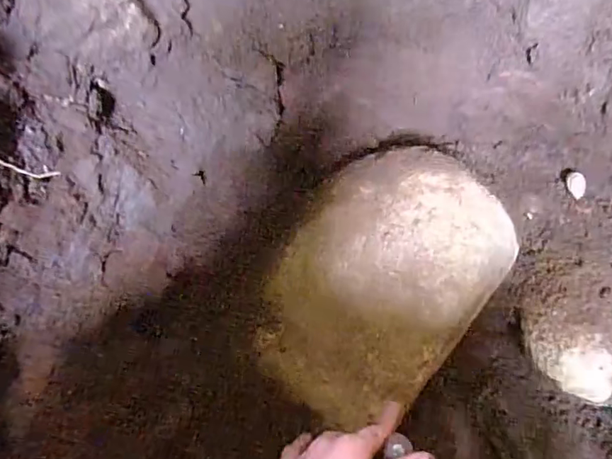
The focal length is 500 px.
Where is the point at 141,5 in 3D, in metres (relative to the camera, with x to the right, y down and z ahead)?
(-0.130, -0.177, 0.396)

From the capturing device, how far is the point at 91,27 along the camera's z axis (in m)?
0.361

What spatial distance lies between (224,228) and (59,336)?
17.9 centimetres

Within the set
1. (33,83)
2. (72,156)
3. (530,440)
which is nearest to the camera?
(33,83)

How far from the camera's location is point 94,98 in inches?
15.46

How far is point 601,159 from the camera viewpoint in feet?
1.870

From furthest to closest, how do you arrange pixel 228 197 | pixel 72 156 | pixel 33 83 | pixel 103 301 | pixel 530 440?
1. pixel 530 440
2. pixel 228 197
3. pixel 103 301
4. pixel 72 156
5. pixel 33 83

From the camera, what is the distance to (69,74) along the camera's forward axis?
36.8 centimetres

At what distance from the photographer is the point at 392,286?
1.592 feet

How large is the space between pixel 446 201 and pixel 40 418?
415 mm

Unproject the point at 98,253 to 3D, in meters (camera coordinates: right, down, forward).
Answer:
(-0.177, 0.020, 0.428)

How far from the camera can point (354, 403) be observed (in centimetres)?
51.3

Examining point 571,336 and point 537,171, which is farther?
point 537,171

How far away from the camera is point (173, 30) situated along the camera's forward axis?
1.377 ft

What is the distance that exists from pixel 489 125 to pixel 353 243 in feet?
0.803

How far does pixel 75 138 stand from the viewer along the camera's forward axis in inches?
15.05

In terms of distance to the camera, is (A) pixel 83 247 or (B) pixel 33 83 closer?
(B) pixel 33 83

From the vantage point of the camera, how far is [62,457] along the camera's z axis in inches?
17.81

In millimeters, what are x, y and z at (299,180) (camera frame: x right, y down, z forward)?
(-7, -51, 532)

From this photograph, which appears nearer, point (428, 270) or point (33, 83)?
point (33, 83)

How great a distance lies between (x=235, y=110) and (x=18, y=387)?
30.3 cm

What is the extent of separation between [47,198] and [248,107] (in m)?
0.195

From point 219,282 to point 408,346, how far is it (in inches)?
7.97
